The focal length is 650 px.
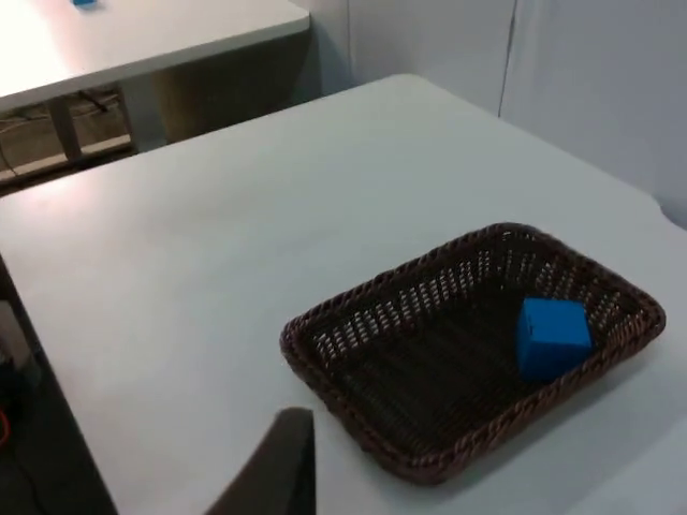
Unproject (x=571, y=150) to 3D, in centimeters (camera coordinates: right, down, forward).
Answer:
(31.5, -17.2, 90.5)

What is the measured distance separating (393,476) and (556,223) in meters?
0.401

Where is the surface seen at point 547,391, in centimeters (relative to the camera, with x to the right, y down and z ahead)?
(15.6, 8.8, 49.8)

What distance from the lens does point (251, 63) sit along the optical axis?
4.541 ft

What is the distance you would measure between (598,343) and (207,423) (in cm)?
36.4

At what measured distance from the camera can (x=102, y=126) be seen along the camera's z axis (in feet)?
7.657

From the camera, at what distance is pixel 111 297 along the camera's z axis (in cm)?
69.1

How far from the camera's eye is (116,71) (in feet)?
3.654

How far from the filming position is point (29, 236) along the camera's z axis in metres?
0.777

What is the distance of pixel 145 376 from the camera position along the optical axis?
23.80 inches

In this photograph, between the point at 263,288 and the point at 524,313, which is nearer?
the point at 524,313

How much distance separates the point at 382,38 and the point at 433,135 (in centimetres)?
30.4

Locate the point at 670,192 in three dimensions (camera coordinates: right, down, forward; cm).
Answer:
(39.8, -10.1, 80.2)

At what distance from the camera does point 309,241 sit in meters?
0.759

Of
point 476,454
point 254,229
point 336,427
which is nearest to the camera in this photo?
point 476,454

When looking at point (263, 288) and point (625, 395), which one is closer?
point (625, 395)

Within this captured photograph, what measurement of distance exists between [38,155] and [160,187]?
1.543 metres

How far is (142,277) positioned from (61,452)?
0.864 meters

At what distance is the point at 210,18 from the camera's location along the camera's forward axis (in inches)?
50.70

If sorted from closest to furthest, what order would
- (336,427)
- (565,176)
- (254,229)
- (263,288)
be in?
(336,427)
(263,288)
(254,229)
(565,176)

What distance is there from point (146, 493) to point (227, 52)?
0.938 metres

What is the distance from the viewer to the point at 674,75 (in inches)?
29.11
